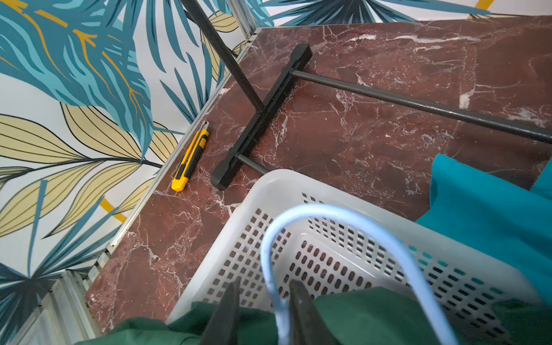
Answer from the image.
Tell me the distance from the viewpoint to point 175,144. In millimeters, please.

593 mm

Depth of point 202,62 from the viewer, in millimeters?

580 mm

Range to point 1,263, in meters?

0.386 m

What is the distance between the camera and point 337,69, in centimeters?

43.6 cm

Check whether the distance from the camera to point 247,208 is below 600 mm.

yes

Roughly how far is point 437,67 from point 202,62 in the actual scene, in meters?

0.512 m

